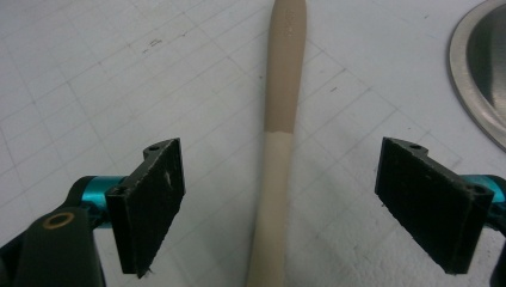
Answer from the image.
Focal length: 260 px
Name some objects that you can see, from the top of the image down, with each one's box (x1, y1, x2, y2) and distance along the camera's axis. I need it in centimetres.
- wooden spoon handle: [247, 0, 307, 287]; 16.1 cm
- round metal lid: [449, 0, 506, 151]; 15.5 cm

